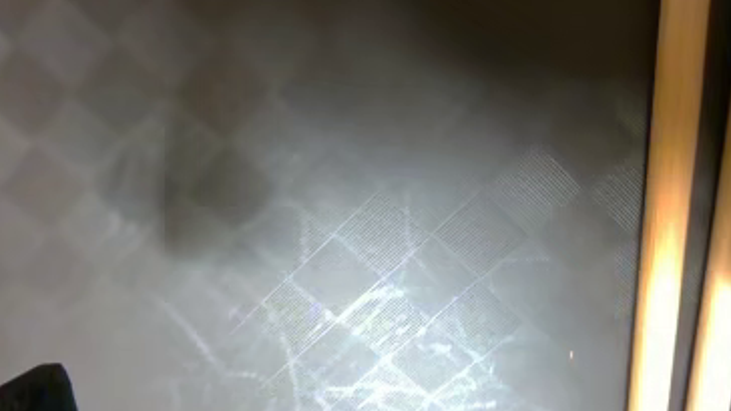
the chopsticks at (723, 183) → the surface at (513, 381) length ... 5.4 centimeters
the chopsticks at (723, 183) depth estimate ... 10.6 centimeters
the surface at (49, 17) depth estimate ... 11.1 centimeters
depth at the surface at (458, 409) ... 13.1 centimeters
